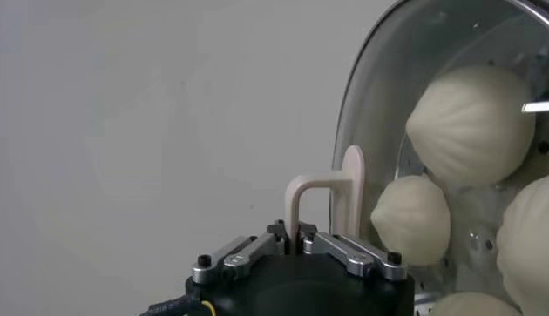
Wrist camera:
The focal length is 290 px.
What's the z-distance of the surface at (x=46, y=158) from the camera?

0.559 m

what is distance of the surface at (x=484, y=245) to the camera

0.198 m

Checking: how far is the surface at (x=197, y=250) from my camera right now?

0.558 m

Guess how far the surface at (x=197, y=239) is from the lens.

0.556 m

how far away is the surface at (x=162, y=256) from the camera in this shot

0.559 m

